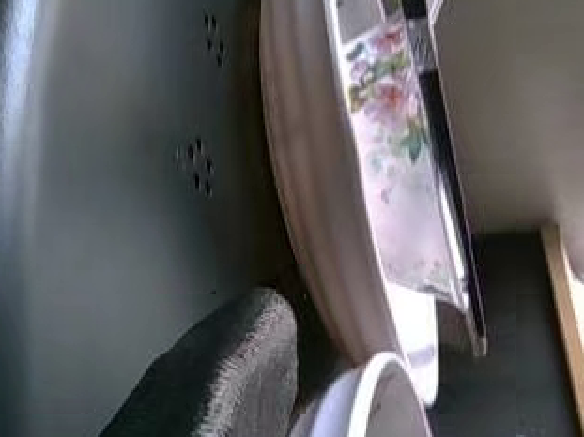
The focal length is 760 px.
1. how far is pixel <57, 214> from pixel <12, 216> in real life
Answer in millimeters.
12 mm
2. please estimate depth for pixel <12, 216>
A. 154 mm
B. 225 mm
A
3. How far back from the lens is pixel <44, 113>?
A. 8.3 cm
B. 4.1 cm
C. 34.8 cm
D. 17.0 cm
D
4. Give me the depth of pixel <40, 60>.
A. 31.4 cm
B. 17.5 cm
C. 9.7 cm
B
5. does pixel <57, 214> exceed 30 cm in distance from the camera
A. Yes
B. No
B
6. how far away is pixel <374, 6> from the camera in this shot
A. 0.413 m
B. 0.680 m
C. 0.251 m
A
